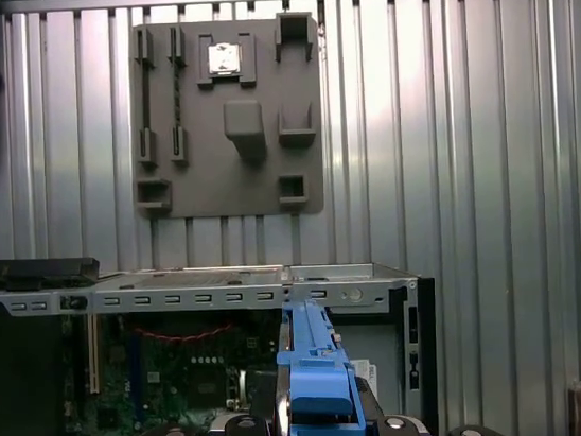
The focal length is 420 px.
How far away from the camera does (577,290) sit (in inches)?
18.74

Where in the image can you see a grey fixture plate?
[223, 122]

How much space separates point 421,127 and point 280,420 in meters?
0.43

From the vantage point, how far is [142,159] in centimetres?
44.3

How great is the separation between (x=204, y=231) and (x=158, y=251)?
57 millimetres

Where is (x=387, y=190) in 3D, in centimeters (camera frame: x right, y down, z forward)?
(10.9, -3.1, 47.7)

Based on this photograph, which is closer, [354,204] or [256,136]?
[256,136]

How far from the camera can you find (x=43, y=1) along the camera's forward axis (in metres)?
0.48

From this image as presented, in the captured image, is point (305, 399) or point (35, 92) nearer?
point (305, 399)

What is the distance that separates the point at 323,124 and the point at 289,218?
0.11 m

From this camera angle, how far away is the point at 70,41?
1.569 ft

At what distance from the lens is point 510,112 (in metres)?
0.48

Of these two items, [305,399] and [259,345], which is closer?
[305,399]

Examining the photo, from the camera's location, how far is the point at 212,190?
466 millimetres

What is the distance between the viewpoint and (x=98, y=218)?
47.1 cm

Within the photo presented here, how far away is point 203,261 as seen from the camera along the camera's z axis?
46.8 cm

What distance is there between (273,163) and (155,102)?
147 millimetres

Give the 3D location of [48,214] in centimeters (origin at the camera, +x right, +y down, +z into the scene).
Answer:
(-27.7, -0.4, 47.0)
